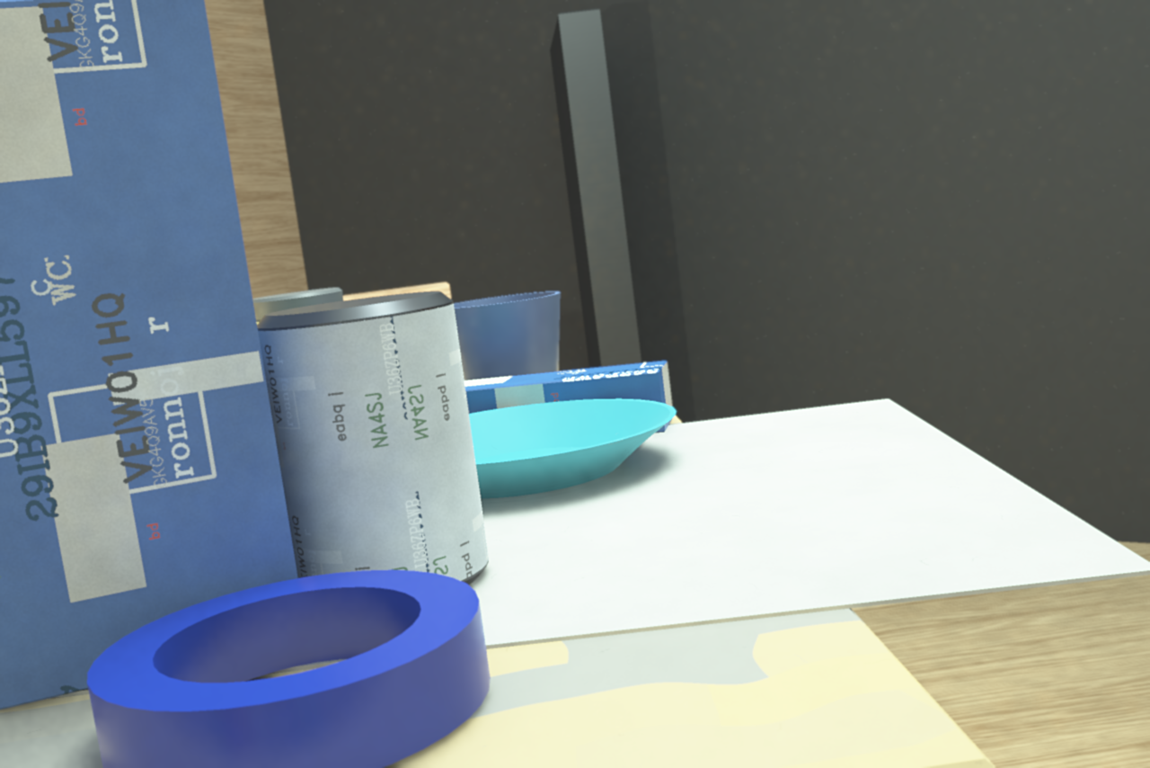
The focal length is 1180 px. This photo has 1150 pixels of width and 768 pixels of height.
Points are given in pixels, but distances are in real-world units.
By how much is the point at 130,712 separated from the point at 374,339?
0.157 metres

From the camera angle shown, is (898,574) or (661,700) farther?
(898,574)

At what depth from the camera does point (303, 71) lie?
425.4cm

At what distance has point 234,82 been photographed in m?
4.200

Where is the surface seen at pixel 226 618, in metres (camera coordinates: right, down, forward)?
(-0.109, 0.073, 0.369)

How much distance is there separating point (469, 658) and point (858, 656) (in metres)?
0.110

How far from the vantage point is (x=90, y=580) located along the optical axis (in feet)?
1.251

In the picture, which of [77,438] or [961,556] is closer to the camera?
[77,438]

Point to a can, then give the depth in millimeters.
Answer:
[375, 436], 416 millimeters

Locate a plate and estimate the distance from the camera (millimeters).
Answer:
(559, 435), 686 millimeters

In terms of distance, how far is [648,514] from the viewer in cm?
51.6

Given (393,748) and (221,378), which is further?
(221,378)

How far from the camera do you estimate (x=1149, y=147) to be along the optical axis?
2711mm

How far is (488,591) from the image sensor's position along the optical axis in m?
0.435

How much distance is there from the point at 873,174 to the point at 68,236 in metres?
2.930

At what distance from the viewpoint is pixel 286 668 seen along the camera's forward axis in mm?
380

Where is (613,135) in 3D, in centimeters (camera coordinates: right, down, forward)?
(9.6, -62.5, 297.5)

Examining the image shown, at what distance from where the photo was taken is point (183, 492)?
0.389 meters

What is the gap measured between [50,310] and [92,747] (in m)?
0.134
